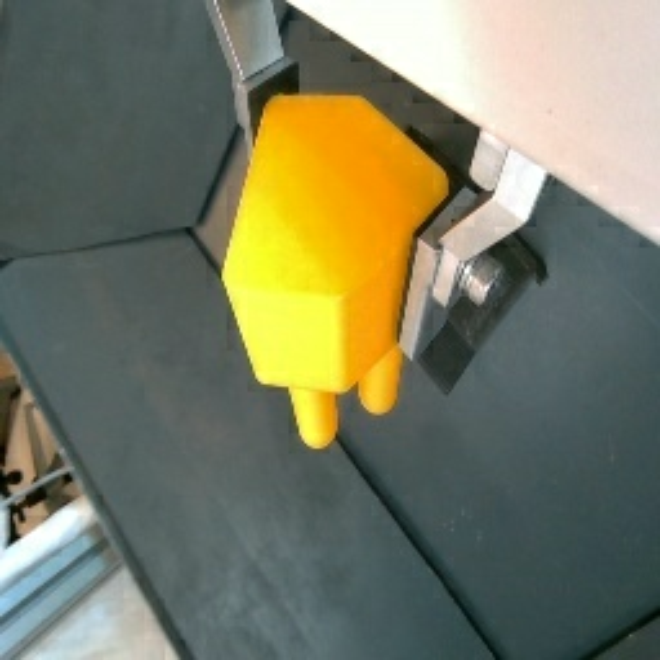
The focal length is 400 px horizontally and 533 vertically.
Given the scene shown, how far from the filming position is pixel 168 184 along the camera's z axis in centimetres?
43.8

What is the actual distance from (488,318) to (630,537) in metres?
0.171

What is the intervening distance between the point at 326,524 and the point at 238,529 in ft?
0.280

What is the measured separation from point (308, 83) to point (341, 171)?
295 mm

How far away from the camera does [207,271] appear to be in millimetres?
462

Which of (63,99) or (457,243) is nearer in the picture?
(457,243)

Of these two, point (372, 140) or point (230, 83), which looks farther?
point (230, 83)

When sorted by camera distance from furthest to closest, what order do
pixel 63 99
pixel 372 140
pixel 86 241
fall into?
pixel 86 241
pixel 63 99
pixel 372 140

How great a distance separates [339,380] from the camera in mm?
130

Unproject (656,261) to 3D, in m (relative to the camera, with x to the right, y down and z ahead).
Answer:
(0.240, -0.037, 0.286)

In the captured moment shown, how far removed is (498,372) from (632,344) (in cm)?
9.6

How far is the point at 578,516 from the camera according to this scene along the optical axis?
0.335 m

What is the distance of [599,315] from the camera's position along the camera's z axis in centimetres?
30.7

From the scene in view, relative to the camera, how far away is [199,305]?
450 mm

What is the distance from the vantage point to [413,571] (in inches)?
15.35

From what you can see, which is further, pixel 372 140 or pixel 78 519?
pixel 78 519

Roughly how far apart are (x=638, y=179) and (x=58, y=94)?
465mm

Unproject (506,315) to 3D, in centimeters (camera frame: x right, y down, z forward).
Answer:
(15.5, -0.9, 33.7)

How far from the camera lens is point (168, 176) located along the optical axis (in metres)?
0.434

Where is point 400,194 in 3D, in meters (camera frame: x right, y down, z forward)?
(0.024, -0.031, 0.122)

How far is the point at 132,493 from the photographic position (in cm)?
38.9

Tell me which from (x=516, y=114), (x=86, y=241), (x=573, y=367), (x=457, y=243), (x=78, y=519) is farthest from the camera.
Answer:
(x=86, y=241)

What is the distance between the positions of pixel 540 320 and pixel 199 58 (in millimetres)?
356
